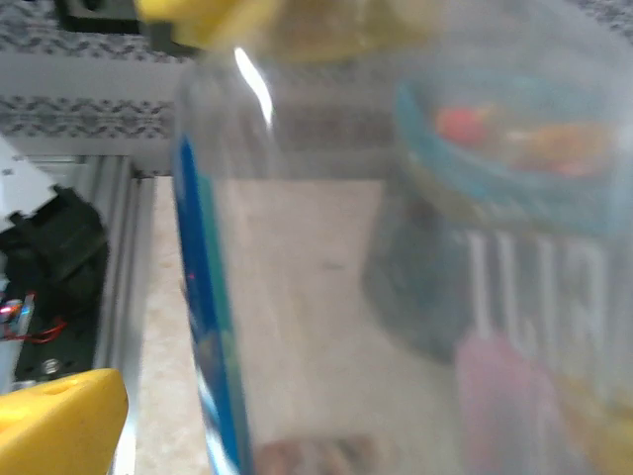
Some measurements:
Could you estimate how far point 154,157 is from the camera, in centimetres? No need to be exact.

70 centimetres

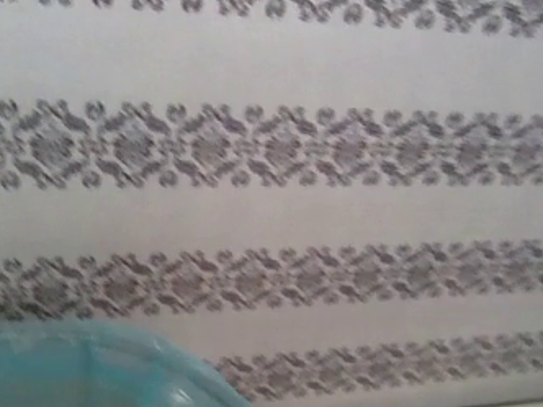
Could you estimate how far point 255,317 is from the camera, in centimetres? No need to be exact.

61 centimetres

